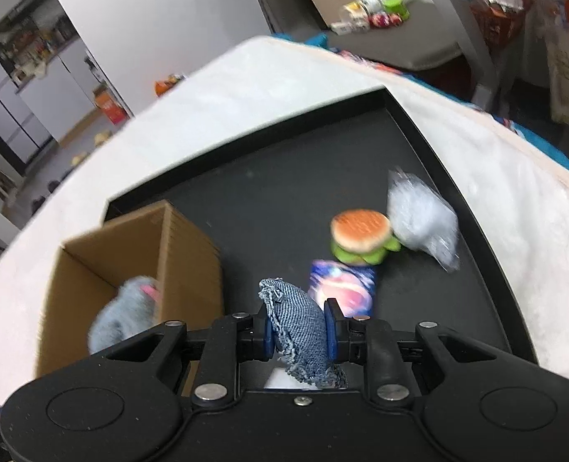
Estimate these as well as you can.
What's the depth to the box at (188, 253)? 220 millimetres
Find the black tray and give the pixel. (277, 199)
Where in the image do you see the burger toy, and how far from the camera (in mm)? (362, 234), 216 millimetres
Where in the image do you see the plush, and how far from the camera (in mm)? (121, 315), 203 millimetres
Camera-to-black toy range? not found
